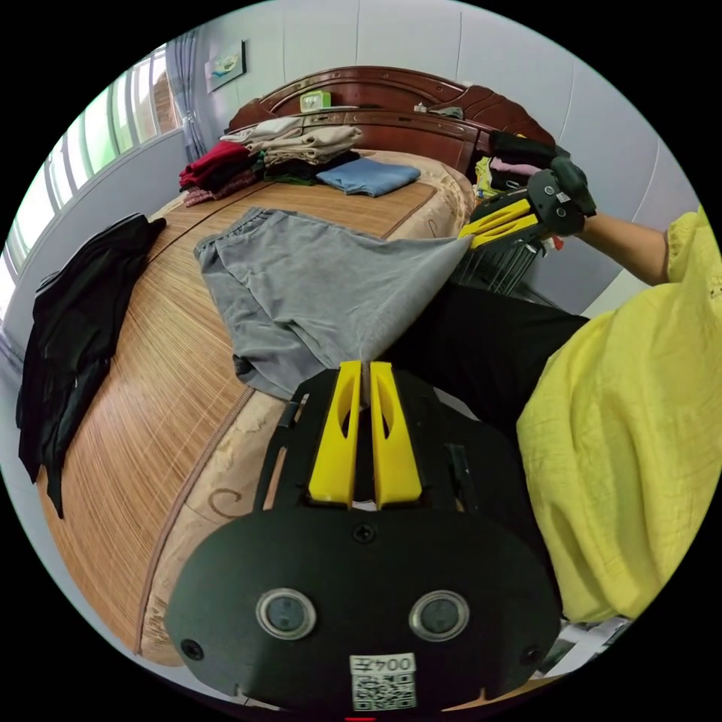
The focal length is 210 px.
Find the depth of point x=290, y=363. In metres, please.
0.286 metres.
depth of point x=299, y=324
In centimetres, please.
30.3 centimetres.
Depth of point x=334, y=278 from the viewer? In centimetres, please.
35.9 centimetres.
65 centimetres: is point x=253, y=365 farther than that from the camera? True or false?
False.
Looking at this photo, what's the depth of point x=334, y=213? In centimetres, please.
50.5 centimetres.
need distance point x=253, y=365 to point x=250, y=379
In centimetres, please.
2.0 centimetres.
